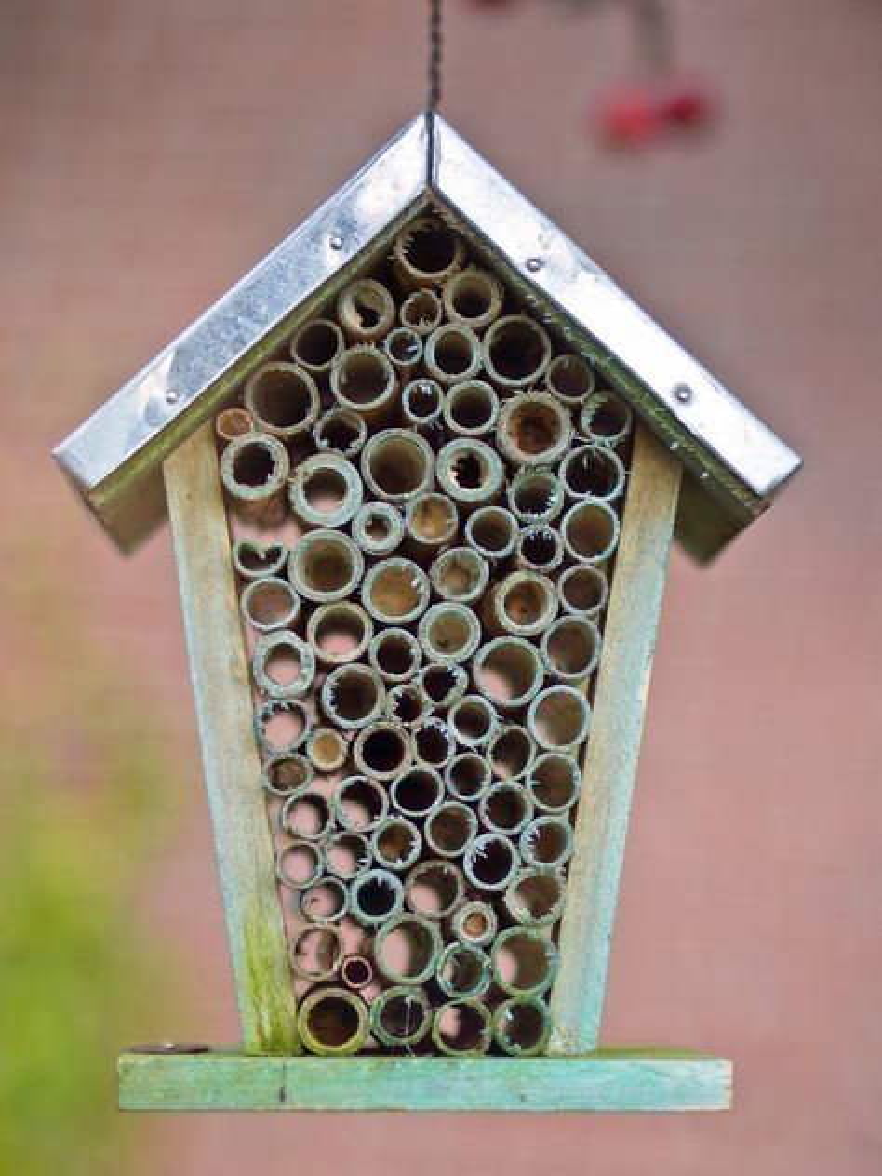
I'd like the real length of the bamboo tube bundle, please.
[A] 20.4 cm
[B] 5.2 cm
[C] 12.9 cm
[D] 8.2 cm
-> A
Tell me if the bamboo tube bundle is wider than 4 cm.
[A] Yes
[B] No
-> A
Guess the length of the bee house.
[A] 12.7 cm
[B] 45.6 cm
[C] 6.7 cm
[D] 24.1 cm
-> D
